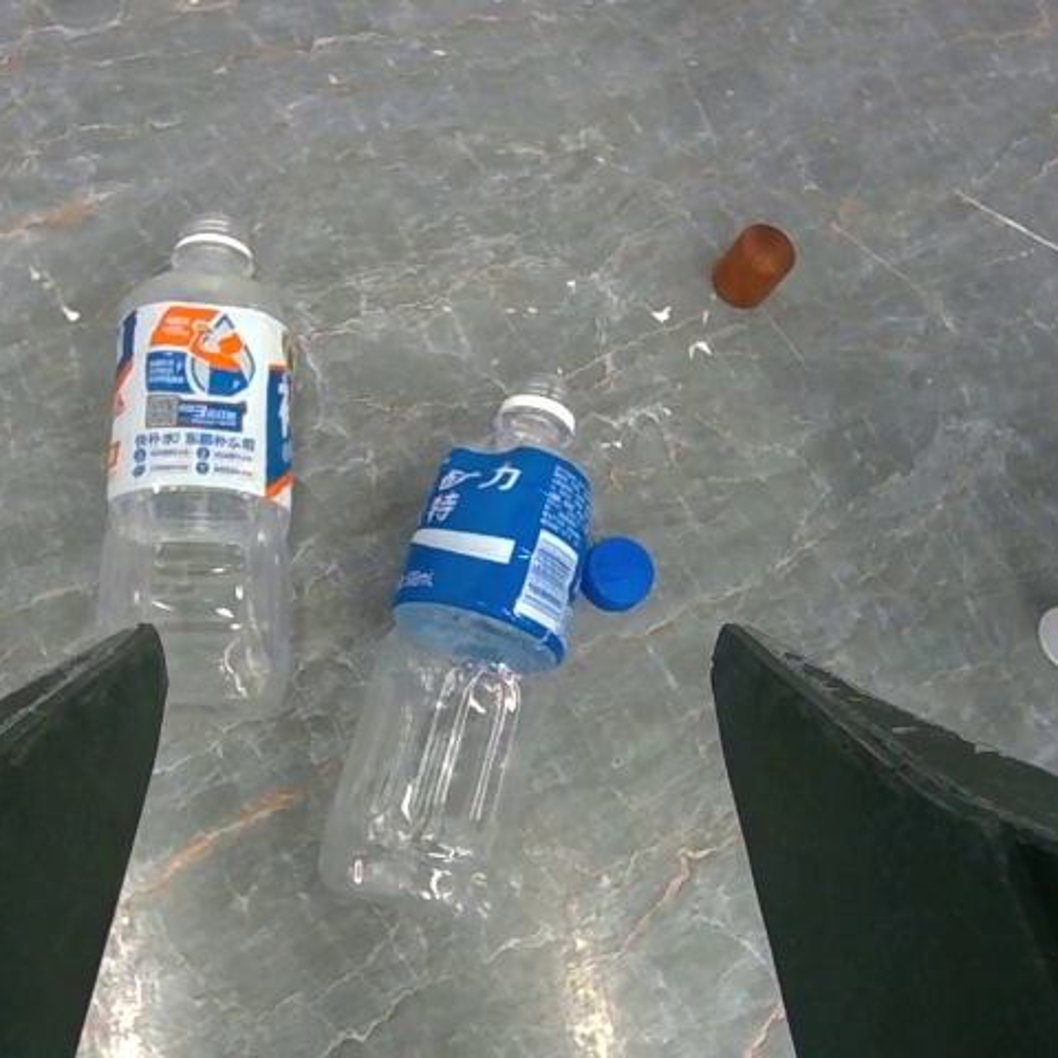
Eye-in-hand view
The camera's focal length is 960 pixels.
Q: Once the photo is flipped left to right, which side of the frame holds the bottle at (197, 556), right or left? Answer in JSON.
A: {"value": "right"}
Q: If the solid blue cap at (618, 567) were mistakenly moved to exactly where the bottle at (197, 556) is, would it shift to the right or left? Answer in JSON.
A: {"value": "left"}
